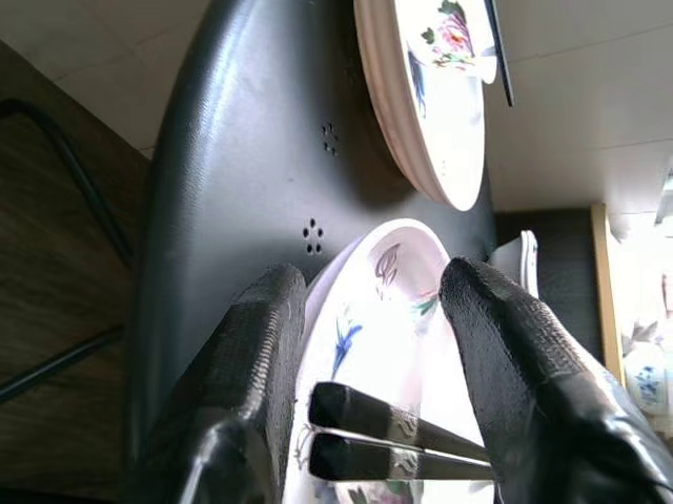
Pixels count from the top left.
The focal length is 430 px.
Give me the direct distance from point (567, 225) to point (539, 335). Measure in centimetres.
Best guess: 84.7cm.
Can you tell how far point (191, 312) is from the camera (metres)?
It's about 0.114m away.
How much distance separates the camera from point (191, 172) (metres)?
Point (191, 172) sits about 0.117m away.
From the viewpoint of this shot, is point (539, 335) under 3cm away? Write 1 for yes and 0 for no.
0
